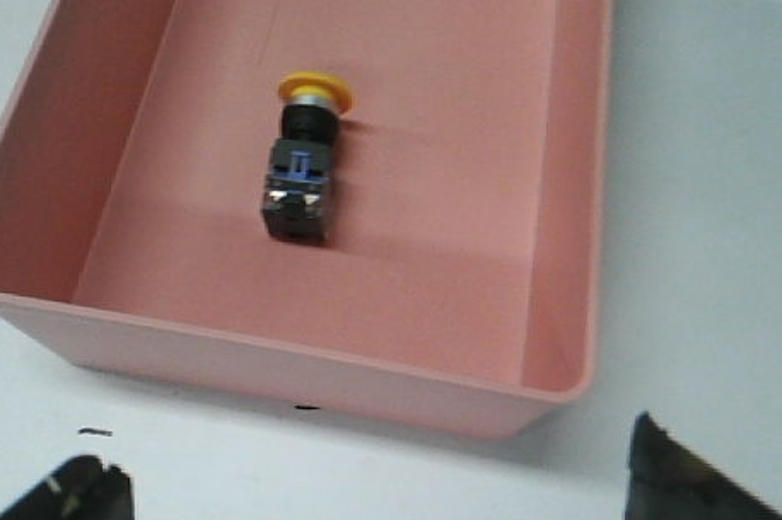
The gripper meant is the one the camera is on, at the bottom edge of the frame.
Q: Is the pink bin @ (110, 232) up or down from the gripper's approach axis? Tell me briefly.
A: Move down.
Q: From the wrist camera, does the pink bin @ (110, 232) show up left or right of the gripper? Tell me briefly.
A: Looks like left.
